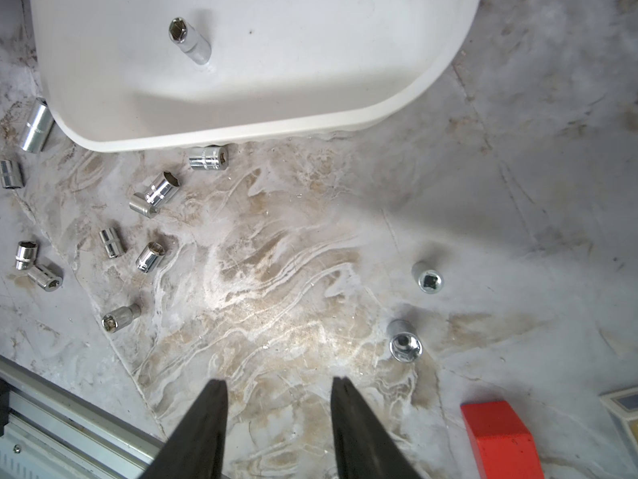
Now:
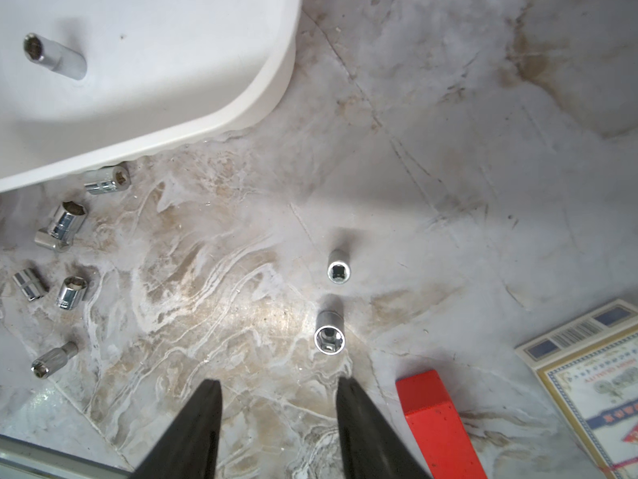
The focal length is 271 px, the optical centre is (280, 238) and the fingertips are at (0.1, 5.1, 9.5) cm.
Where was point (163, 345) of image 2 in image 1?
[225, 323]
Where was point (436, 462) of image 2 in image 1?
out of view
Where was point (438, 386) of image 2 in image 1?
[512, 418]
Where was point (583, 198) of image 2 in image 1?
out of view
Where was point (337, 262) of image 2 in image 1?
[430, 272]
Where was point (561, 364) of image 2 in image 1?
out of view
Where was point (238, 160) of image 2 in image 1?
[338, 159]
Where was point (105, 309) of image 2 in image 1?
[176, 278]
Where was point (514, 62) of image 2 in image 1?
out of view
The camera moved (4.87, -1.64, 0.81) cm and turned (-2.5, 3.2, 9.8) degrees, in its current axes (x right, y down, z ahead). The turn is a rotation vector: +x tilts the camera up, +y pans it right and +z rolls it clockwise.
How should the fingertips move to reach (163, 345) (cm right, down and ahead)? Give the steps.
Match in image 1: (225, 323)
Lens distortion: small
With the camera's turn undone = (225, 323) rotated by (2.5, -3.2, -9.8) degrees = (224, 320)
Shift in x = 224 - 163 = 61 px
Pixels from centre = 224 - 280 = -56 px
Depth = (focal length · move right - pixels from centre · move ahead) / shift = (271 · 4.87 - (-56) · 0.81) / 61 = (1319.77 - (-45.36)) / 61 = 1365.13 / 61 = 22.4 cm
Right of the camera ≈ -9.7 cm
Down from the camera ≈ 8.3 cm
From the fingertips = (right, down, depth) - fingertips = (-9.7, 8.3, 22.4) - (0.1, 5.1, 9.5) = (-9.8, 3.2, 12.9) cm
If I closed now, would that point be between the fingertips? no
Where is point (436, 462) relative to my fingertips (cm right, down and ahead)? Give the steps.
Match in image 1: out of view, so can't triangulate
Depth by eye ≈ 16.3 cm
Right of the camera ≈ 9.4 cm
Down from the camera ≈ 12.6 cm
From the fingertips = (right, down, depth) - fingertips = (9.4, 12.6, 16.3) - (0.1, 5.1, 9.5) = (9.3, 7.5, 6.8) cm
If I closed now, would that point be between the fingertips? no
